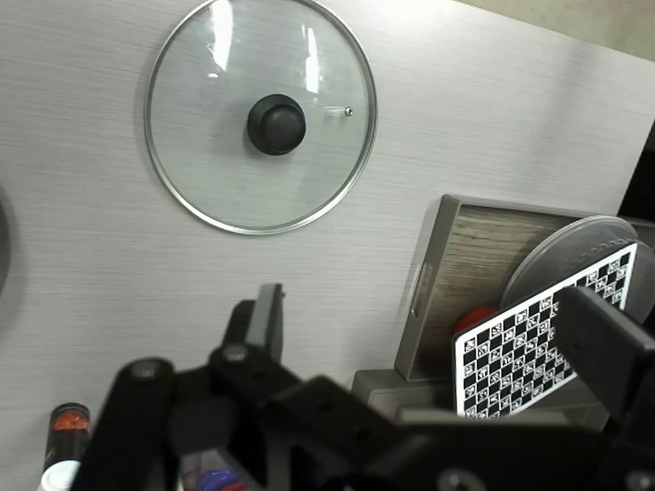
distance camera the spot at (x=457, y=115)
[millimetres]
601 mm, roughly.
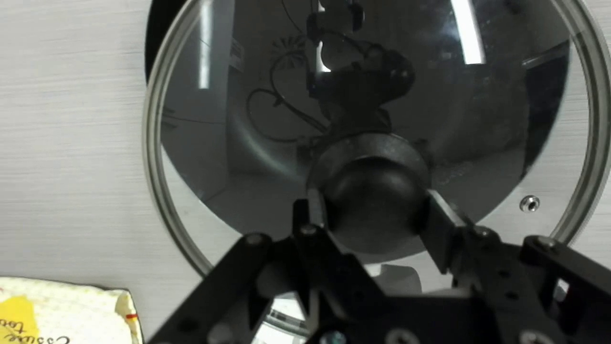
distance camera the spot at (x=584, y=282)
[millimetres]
101 mm, roughly.
